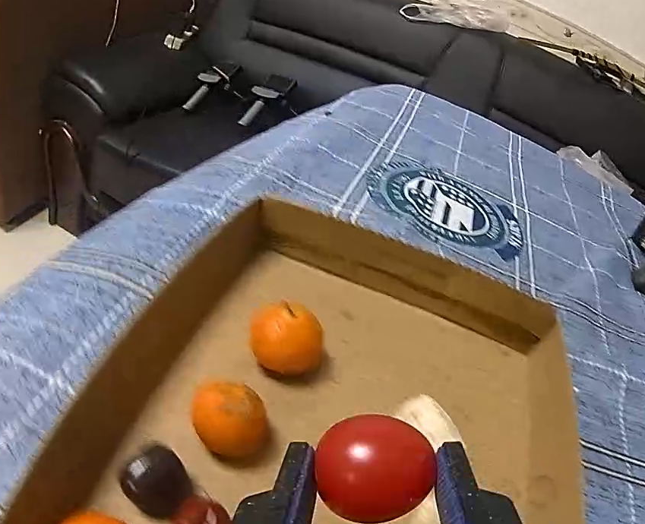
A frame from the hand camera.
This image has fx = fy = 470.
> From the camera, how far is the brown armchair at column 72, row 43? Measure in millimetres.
Estimated at 1169 mm.
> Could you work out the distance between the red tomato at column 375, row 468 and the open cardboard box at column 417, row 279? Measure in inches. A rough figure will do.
8 in or so.
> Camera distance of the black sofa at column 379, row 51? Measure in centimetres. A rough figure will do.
Looks like 131 cm.
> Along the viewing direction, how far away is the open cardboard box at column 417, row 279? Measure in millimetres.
About 286 mm from the camera.
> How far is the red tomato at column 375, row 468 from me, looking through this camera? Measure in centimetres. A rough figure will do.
Its depth is about 10 cm.
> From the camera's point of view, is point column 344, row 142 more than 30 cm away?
Yes
